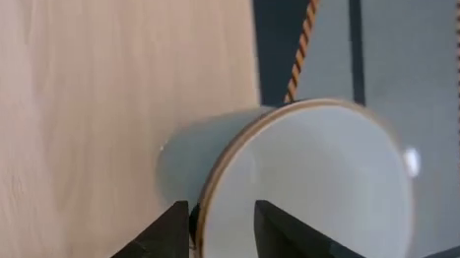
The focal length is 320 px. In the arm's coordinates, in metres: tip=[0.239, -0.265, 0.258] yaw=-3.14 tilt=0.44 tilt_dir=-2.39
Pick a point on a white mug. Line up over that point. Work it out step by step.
White mug: at (309, 156)
Going straight down, the gripper lands at: (224, 211)
Offset right in the picture ≈ 0.040 m
Offset up in the picture ≈ 0.018 m
Picture right, in the arm's axes = (cos(yaw), sin(yaw)) = (cos(-3.14), sin(-3.14)) = (-1.000, -0.002)
Picture up, in the arm's axes = (-sin(yaw), cos(yaw)) = (0.002, -1.000)
Move = offset right * picture right + offset up * picture up = 0.040 * (-1.000, -0.002) + 0.018 * (0.002, -1.000) = (-0.040, -0.018) m
Target = tip + move = (0.239, -0.265) + (-0.040, -0.018) = (0.199, -0.283) m
Length of the move = sqrt((-0.040)^2 + (-0.018)^2) = 0.044 m
Already lined up (within 0.02 m)? 0.044 >= 0.02, so no
